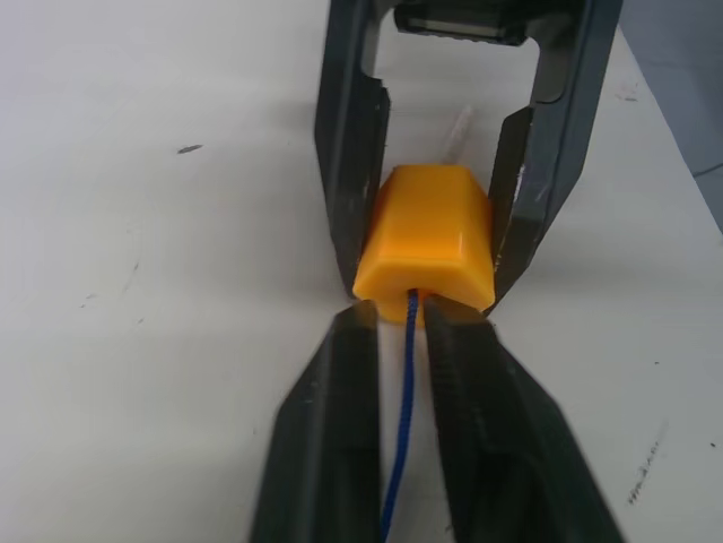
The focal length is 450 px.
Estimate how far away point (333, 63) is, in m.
0.096
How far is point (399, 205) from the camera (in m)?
0.101
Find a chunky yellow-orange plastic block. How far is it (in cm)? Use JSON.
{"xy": [430, 236], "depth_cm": 9.4}
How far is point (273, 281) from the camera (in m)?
0.118
